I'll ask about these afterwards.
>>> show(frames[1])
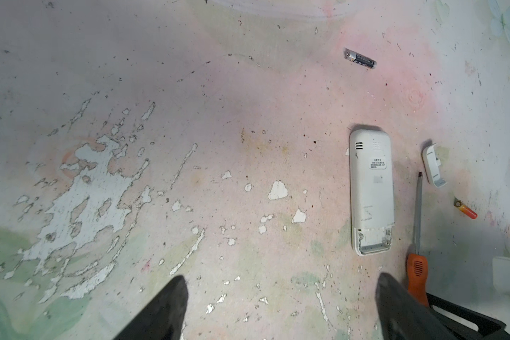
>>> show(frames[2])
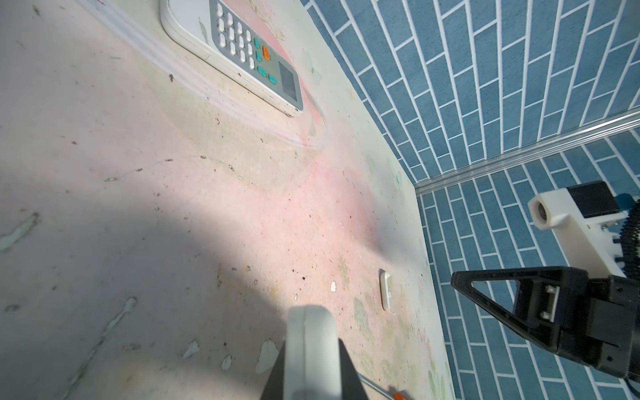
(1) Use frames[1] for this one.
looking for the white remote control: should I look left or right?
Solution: right
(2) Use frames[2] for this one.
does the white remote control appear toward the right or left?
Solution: left
